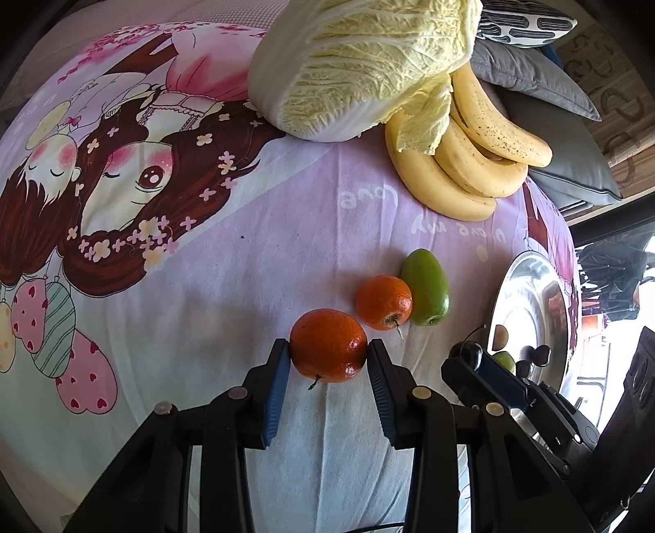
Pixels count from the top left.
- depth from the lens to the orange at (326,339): 10.8 centimetres.
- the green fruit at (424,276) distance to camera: 16.9 centimetres.
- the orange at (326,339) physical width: 3.6 centimetres.
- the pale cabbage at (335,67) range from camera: 9.7 centimetres.
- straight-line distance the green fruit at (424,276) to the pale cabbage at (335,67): 14.6 centimetres.
